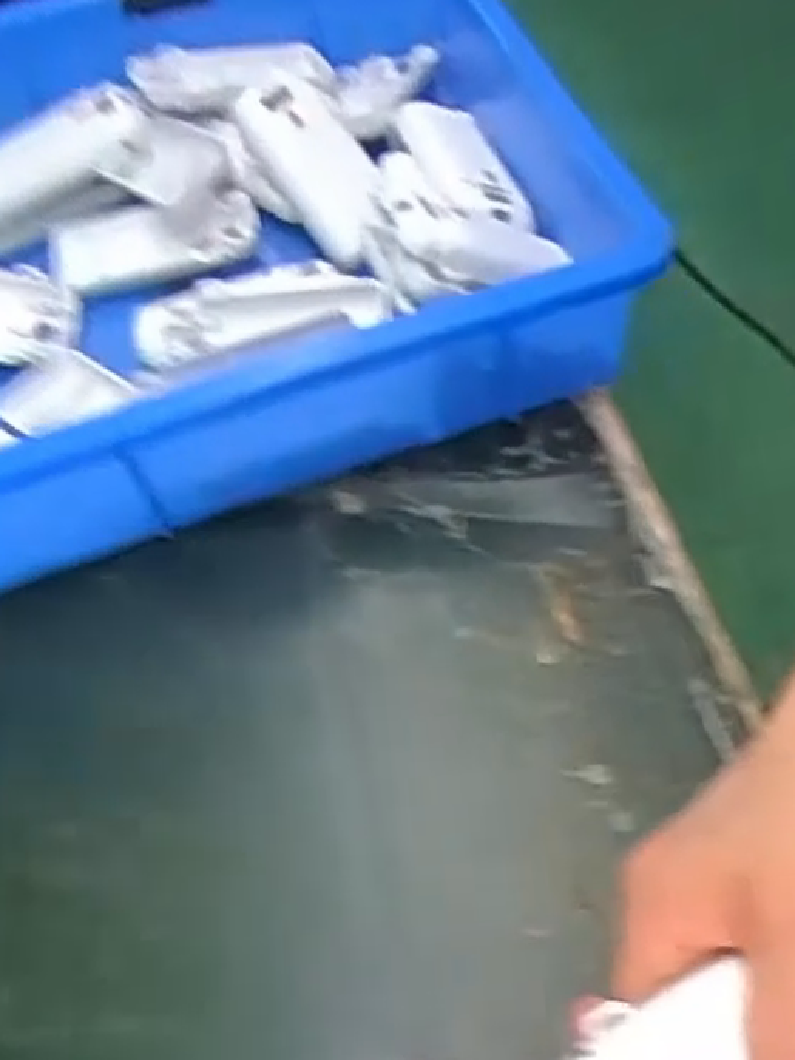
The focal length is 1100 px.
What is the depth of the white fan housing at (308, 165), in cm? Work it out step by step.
Edges: (246, 91), (369, 262)
True span ≈ 9.7 cm
Apparent span = √((369 − 246)² + (262 − 91)²) = 211 px
Distance from the camera = focal length × true span / apparent span = 1100 × 9.7 / 211 = 50.6 cm
